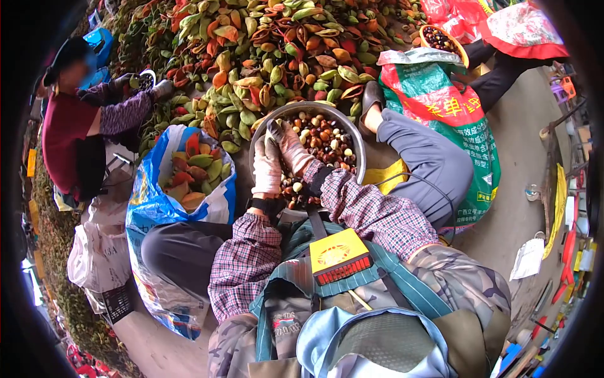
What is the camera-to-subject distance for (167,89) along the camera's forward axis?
0.565m

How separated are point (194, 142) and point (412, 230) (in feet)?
2.232

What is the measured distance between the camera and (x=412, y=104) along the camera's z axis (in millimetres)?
509

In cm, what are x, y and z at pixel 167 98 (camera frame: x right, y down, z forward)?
(-60.4, -40.4, 59.8)

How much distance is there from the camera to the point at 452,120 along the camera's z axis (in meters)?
0.414

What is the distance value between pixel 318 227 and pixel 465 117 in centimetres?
51.2

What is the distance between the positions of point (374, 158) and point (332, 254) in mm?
486

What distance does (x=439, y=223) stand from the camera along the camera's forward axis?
0.348 m

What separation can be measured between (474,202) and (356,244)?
502 mm

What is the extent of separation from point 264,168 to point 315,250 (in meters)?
0.185

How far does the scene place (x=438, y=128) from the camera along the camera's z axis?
0.496 metres

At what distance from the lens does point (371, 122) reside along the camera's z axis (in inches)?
22.74

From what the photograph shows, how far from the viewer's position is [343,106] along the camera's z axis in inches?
24.67

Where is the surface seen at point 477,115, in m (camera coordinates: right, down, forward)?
(0.496, -0.226, 0.366)

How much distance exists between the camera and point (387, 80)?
504 millimetres

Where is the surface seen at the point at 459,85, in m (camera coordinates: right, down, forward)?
(0.513, -0.359, 0.423)

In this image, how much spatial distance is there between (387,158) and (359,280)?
20.20 inches

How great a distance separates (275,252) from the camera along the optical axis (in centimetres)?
37.3
